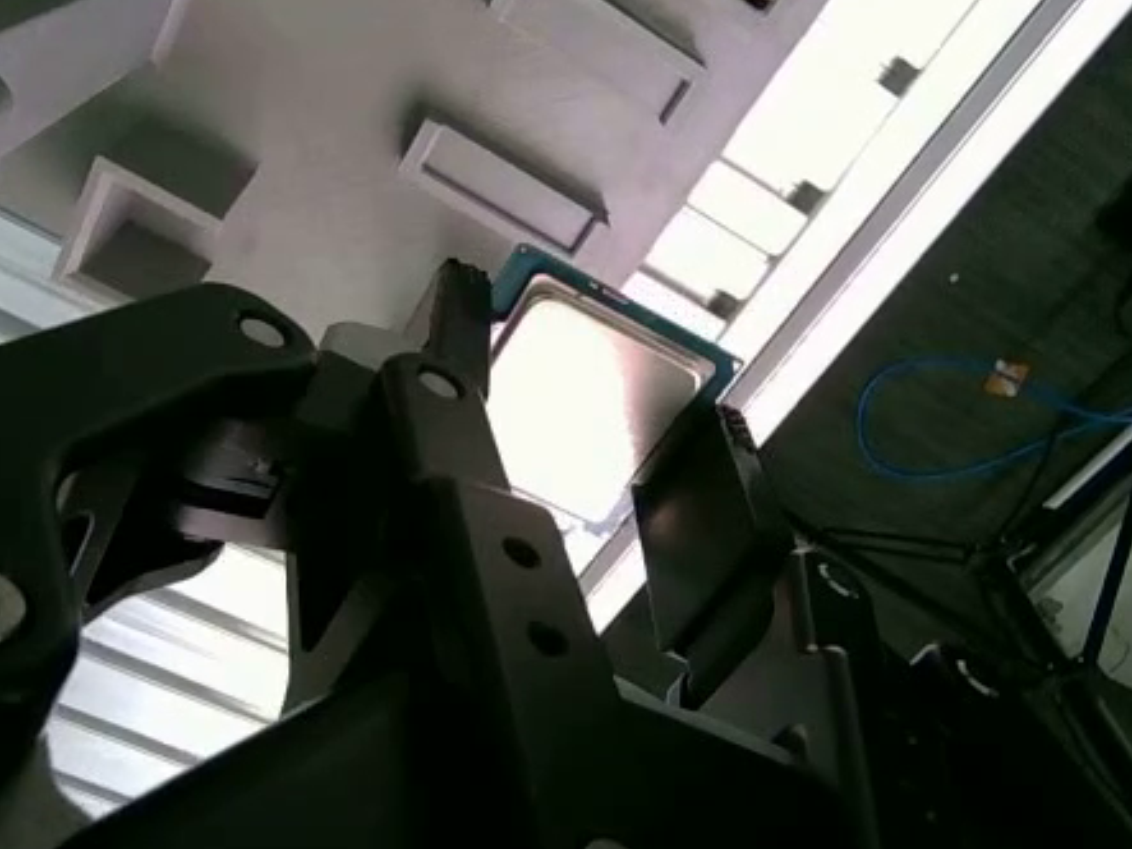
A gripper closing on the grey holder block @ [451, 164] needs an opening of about two centimetres.
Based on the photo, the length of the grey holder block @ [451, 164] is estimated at five centimetres.
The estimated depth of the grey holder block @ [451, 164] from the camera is twenty-seven centimetres.
